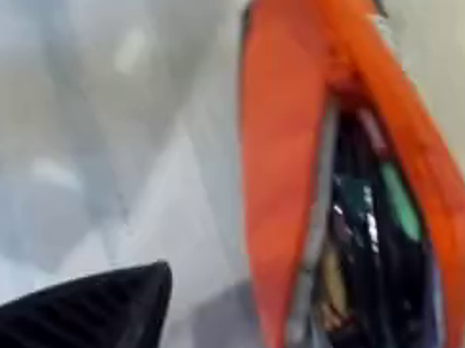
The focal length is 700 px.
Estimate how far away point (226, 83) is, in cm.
39.8
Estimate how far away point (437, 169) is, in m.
0.304
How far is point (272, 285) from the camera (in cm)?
31.3
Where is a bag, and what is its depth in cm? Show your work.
Pixel: (358, 203)
Endpoints: (244, 179), (456, 167)
Apparent span = √((456 − 244)² + (179 − 167)²) = 212 px
Actual span ≈ 10.2 cm
Distance from the camera = focal length × actual span / apparent span = 700 × 10.2 / 212 = 33.7 cm
